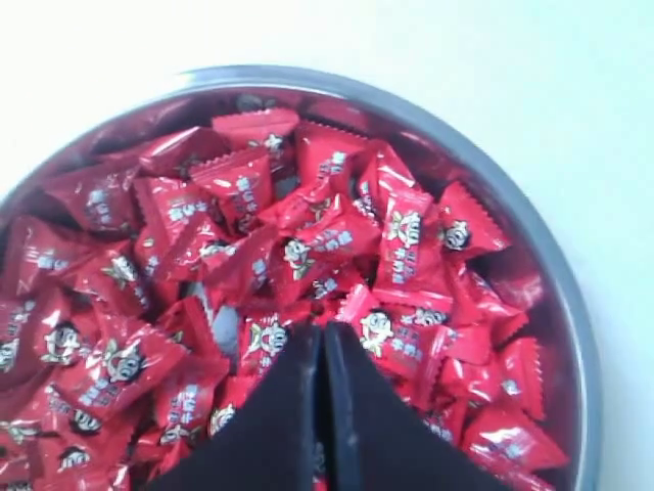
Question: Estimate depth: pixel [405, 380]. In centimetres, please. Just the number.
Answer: 17.8

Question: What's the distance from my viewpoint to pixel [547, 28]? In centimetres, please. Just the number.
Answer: 22.1

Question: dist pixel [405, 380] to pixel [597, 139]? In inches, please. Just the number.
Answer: 5.2

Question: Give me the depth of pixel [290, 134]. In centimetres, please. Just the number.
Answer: 18.8

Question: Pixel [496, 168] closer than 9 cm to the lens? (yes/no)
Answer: no

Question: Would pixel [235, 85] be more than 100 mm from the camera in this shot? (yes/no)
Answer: yes

